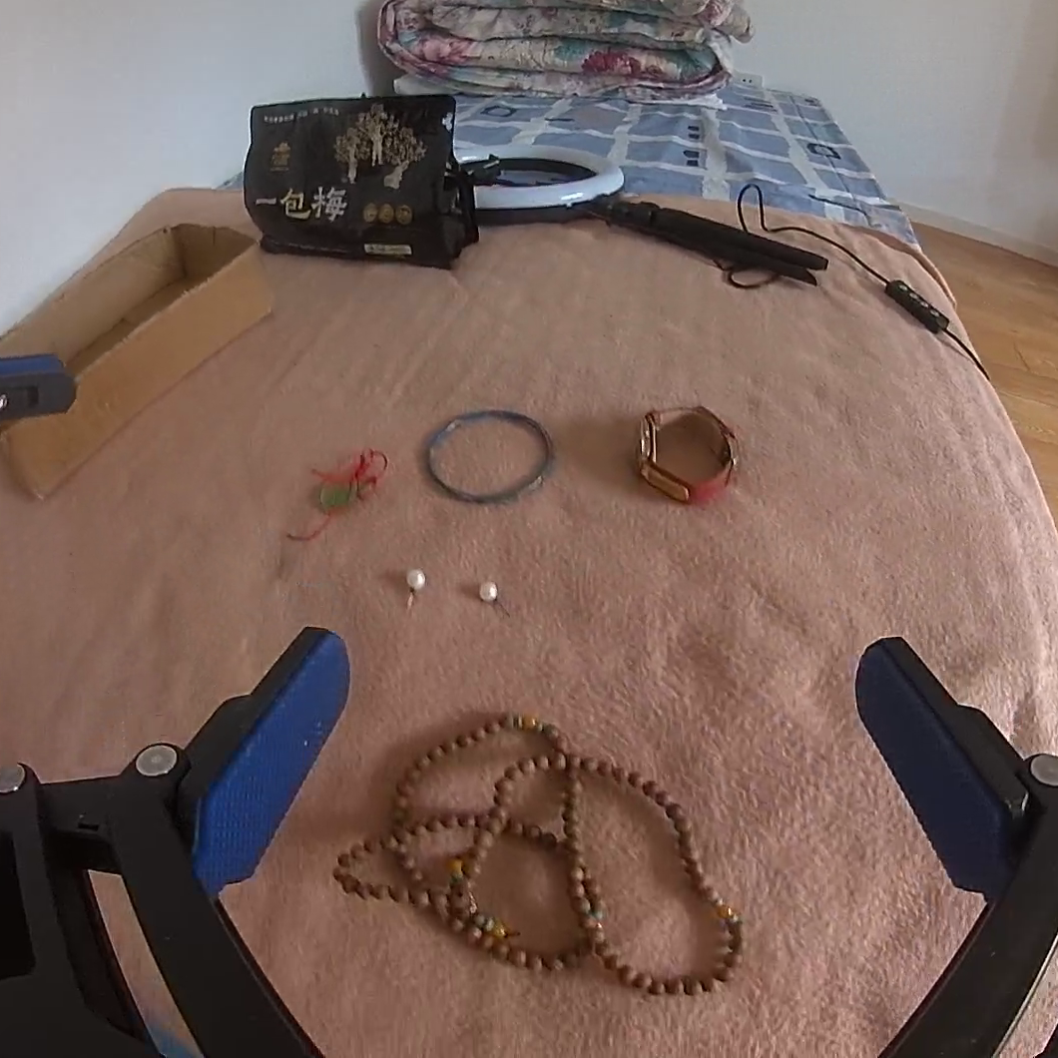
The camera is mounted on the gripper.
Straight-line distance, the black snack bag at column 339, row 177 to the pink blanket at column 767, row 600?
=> about 489 mm
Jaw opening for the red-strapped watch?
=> about 55 mm
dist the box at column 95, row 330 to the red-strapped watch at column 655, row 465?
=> about 511 mm
